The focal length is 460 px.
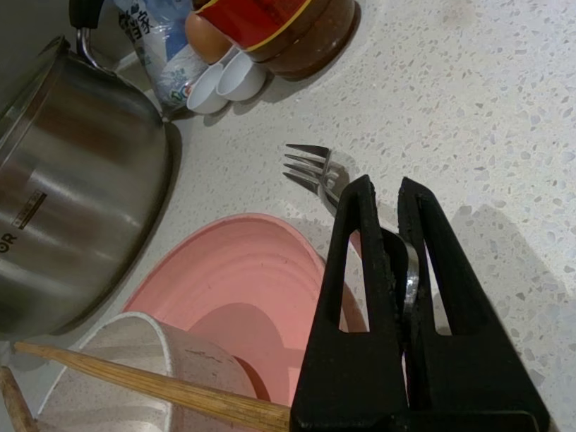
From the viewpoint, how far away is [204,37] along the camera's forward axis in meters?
0.419

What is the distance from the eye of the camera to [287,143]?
322mm

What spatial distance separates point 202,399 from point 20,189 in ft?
0.895

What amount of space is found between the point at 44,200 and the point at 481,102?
0.309 meters

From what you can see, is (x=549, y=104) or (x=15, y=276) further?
(x=15, y=276)

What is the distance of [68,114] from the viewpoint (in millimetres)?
370

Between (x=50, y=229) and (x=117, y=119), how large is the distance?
10.5 centimetres

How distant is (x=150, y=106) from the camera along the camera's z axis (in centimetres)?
44.8

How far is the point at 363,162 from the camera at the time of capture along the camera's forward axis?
25.7 centimetres

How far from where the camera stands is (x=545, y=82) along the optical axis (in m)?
0.191

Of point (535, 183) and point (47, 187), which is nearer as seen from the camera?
point (535, 183)

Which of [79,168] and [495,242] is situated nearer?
[495,242]

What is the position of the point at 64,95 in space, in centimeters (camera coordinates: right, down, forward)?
(-17.1, -9.3, 37.3)

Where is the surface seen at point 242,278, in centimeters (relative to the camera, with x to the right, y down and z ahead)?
(-2.5, 3.5, 25.8)

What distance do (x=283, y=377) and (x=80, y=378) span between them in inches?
4.15

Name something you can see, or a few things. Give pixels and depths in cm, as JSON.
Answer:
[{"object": "steel pot", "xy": [32, 214], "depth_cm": 35.3}, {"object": "off-white bowl", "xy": [117, 413], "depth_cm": 24.7}, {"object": "pink plate", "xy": [230, 278], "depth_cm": 26.4}, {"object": "fork", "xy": [314, 169], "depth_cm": 27.9}, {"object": "countertop", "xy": [526, 94], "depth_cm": 19.6}]

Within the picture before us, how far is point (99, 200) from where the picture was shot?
0.379m

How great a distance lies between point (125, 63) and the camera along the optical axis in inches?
24.25
